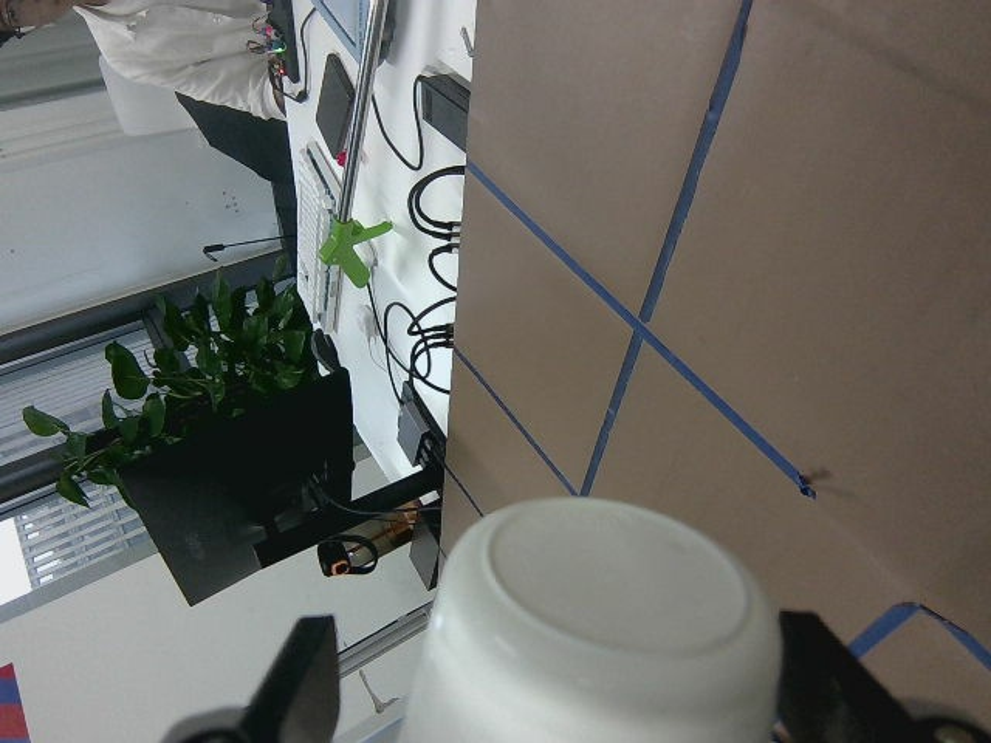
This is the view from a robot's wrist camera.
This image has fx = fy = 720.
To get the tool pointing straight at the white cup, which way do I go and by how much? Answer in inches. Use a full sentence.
To line the gripper up with the white cup, it should move 0.1 inches right and 1.0 inches up.
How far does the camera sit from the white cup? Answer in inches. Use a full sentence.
The white cup has a depth from the camera of 4.4 inches.
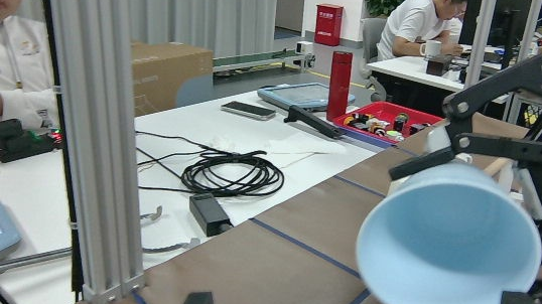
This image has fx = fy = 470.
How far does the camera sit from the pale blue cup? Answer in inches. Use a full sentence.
The pale blue cup has a depth from the camera of 11.9 inches.
